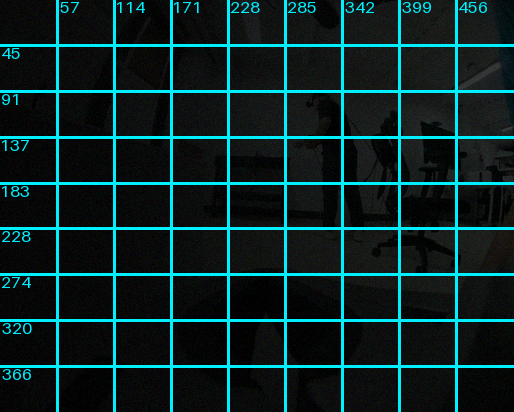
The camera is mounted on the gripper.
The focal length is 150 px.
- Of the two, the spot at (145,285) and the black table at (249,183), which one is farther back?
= black table at (249,183)
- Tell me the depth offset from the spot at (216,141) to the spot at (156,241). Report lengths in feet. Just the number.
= -5.7
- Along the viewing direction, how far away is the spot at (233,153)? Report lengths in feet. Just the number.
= 7.6
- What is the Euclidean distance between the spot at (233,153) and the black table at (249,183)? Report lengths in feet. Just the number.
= 1.8
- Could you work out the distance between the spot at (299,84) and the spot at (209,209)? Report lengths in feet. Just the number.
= 8.4
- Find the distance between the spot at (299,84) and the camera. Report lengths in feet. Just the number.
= 6.7
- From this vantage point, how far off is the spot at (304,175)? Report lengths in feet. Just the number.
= 7.4
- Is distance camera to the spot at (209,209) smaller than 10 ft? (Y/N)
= Y
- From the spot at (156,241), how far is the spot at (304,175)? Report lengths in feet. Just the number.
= 7.2
